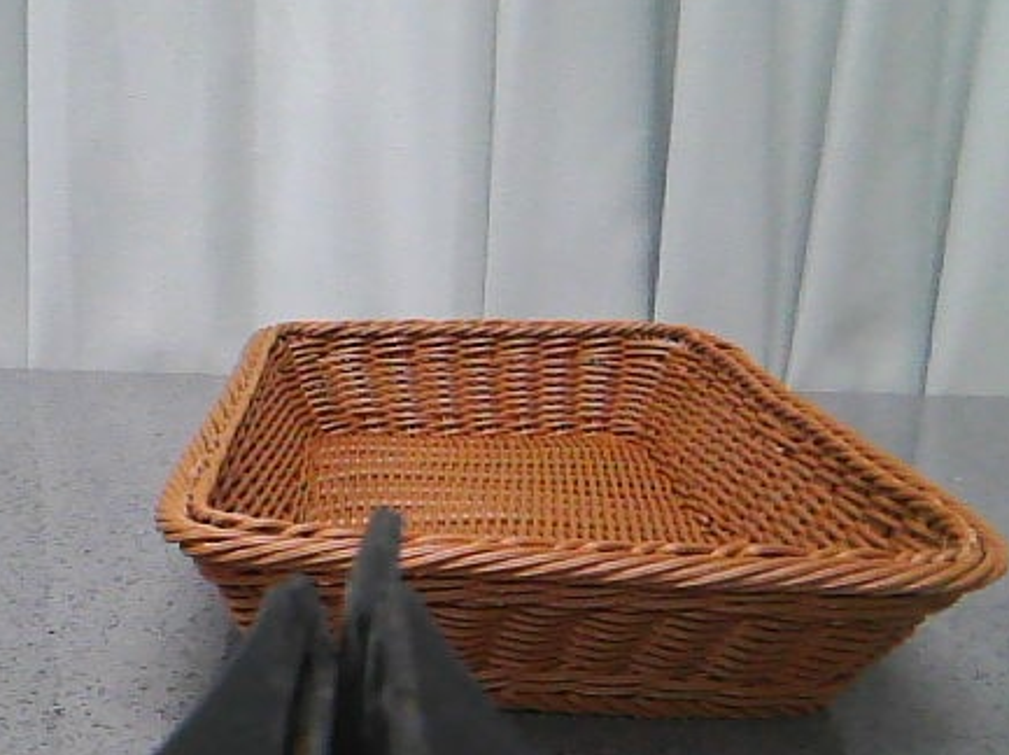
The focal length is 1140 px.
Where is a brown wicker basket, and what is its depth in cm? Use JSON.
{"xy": [586, 562], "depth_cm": 30.2}
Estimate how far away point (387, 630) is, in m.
0.104
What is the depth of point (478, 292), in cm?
78.3
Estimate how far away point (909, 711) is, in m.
0.362
